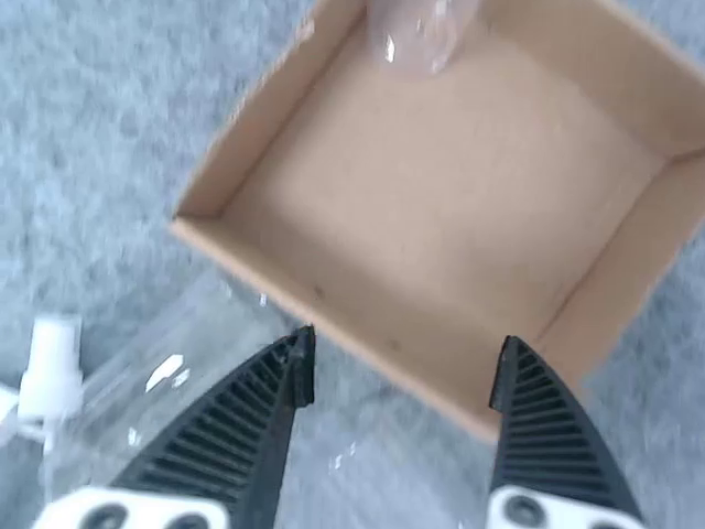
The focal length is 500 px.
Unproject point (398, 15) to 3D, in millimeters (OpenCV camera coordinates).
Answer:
(16, -111, 221)

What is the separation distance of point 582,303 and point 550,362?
29 millimetres

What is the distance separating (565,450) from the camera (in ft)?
0.298

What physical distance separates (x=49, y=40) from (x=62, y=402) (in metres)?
0.157

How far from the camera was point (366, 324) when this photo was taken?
0.221 meters

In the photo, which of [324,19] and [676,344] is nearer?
[324,19]

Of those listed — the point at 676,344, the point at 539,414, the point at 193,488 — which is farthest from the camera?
the point at 676,344

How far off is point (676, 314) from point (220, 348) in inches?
8.26

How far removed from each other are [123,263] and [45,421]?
7.7 centimetres

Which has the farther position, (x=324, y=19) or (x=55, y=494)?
(x=55, y=494)

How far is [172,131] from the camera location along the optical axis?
0.717ft

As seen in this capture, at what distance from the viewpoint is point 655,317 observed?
231 mm

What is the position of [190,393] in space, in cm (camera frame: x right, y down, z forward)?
(-7.7, 5.7, 22.0)

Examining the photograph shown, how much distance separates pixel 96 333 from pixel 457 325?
0.522ft

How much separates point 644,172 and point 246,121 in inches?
6.99

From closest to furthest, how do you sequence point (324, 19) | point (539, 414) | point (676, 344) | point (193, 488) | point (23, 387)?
point (193, 488) → point (539, 414) → point (324, 19) → point (23, 387) → point (676, 344)

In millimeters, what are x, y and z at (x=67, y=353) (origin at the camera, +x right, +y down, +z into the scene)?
(-124, 37, 209)

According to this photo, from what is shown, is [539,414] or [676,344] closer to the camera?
[539,414]

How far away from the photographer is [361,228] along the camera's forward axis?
0.728 feet

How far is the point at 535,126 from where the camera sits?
225 millimetres

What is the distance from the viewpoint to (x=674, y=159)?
0.220m

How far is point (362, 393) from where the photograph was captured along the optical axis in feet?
0.736

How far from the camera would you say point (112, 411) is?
0.716 ft
